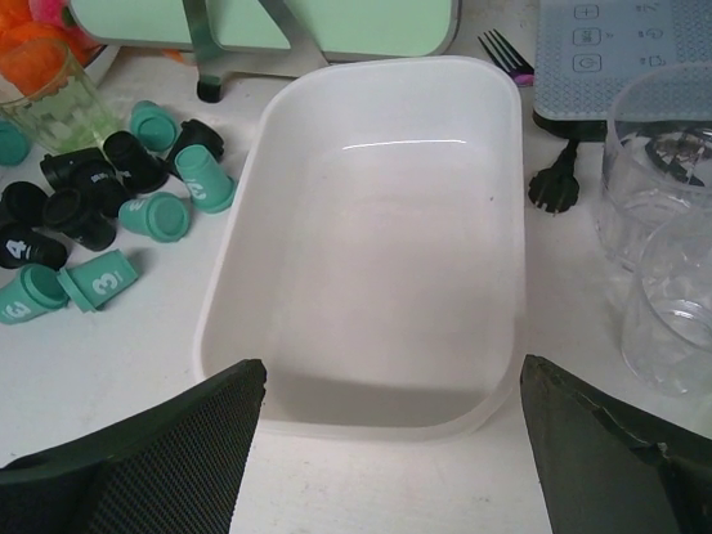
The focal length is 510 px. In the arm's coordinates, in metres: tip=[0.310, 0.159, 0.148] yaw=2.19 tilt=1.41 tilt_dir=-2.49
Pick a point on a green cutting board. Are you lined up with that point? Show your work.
Green cutting board: pixel (350, 28)
Where the gripper would land, going straight down: (415, 444)
Error right in the picture ~ -0.035 m
Error up in the picture ~ 0.288 m
Picture right, in the arm's axes = (cos(yaw), sin(yaw)) = (cos(2.19), sin(2.19)) = (-0.580, 0.814)
Picture up, in the arm's axes = (-sin(yaw), cos(yaw)) = (-0.814, -0.580)
Move = error right * picture right + error up * picture up = -0.035 * (-0.580, 0.814) + 0.288 * (-0.814, -0.580) = (-0.214, -0.196) m
Goal = tip + move = (0.310, 0.159) + (-0.214, -0.196) = (0.096, -0.037) m
Length of the move = sqrt((-0.214)**2 + (-0.196)**2) = 0.290 m
Lined up (within 0.02 m)? 0.290 >= 0.02, so no
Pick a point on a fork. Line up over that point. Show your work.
Fork: pixel (496, 45)
Where the gripper would land, going straight down: (415, 444)
Error right in the picture ~ 0.067 m
Error up in the picture ~ 0.330 m
Picture right, in the arm's axes = (cos(yaw), sin(yaw)) = (cos(2.19), sin(2.19)) = (-0.580, 0.814)
Picture up, in the arm's axes = (-sin(yaw), cos(yaw)) = (-0.814, -0.580)
Move = error right * picture right + error up * picture up = 0.067 * (-0.580, 0.814) + 0.330 * (-0.814, -0.580) = (-0.307, -0.137) m
Goal = tip + move = (0.310, 0.159) + (-0.307, -0.137) = (0.003, 0.022) m
Length of the move = sqrt((-0.307)**2 + (-0.137)**2) = 0.336 m
Lined up to begin with (within 0.02 m)? 0.336 >= 0.02, so no
